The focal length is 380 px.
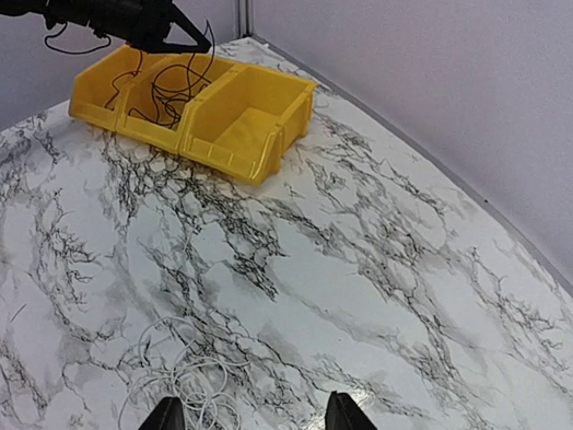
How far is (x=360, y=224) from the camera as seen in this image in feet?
1.49

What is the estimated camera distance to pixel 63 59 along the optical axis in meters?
0.62

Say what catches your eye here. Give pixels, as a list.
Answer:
- pale cable (179, 383)

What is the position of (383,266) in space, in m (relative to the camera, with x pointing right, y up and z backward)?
(0.111, -0.058, -0.418)

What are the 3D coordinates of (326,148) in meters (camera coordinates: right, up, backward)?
(0.059, 0.097, -0.543)

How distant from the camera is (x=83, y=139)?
1.762 feet

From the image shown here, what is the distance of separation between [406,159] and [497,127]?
0.477ft

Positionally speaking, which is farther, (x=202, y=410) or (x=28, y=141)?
(x=28, y=141)

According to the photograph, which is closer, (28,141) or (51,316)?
(51,316)

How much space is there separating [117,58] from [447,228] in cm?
59.2

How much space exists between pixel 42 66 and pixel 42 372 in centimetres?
59.0

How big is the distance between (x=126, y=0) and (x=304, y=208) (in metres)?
0.33

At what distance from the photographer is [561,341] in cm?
36.0

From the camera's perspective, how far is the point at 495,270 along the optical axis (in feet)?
1.38

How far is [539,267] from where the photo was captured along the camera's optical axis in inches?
16.85

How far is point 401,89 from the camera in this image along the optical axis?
22.30 inches

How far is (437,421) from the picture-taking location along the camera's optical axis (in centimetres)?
30.6

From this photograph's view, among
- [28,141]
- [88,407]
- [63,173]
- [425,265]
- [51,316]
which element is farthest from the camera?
[28,141]
